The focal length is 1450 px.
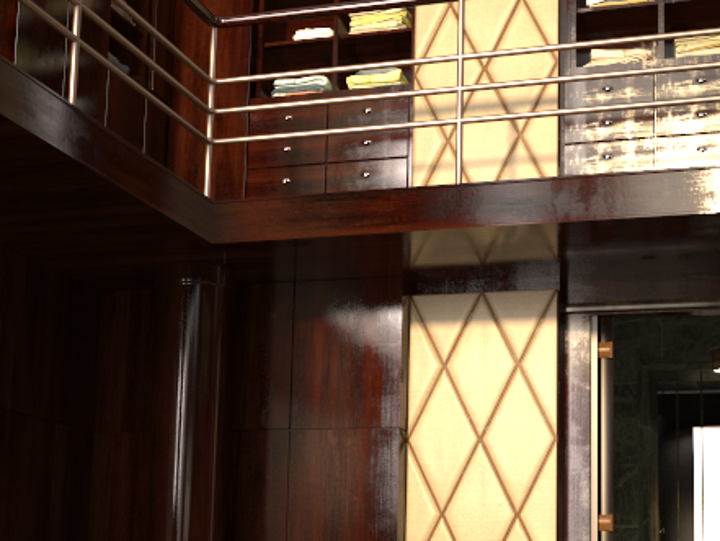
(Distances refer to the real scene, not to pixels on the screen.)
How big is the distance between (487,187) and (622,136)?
971mm

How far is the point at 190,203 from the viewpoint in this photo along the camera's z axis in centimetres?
520

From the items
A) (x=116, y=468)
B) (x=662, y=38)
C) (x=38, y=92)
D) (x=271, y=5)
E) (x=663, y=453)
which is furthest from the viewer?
(x=663, y=453)

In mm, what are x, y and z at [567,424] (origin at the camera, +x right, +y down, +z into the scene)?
(814, 604, 5691)

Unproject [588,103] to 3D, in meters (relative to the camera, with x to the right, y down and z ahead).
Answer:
(0.91, -0.66, 5.89)

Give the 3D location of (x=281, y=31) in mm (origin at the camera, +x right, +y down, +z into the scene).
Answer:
(-362, -1088, 6723)

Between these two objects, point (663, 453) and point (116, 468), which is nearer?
point (116, 468)

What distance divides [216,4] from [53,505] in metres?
2.34

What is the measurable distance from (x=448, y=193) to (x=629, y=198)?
629 mm

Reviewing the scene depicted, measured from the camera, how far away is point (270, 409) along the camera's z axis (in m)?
5.84

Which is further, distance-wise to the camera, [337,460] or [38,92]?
[337,460]

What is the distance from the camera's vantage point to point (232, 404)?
590cm

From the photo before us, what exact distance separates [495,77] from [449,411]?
137cm

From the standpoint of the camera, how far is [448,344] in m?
5.77

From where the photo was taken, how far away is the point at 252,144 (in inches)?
249

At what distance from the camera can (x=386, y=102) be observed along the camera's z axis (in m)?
6.17

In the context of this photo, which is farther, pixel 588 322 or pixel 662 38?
pixel 588 322

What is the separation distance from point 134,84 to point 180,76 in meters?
1.60

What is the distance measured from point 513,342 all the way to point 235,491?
1.27 metres

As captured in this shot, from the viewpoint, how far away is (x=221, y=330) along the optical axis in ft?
18.6

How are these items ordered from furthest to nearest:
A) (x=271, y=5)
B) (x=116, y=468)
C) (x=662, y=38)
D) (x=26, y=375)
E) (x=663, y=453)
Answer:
(x=663, y=453) > (x=271, y=5) > (x=116, y=468) > (x=26, y=375) > (x=662, y=38)

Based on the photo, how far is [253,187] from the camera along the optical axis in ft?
20.6

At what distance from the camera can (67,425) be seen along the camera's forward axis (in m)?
5.88
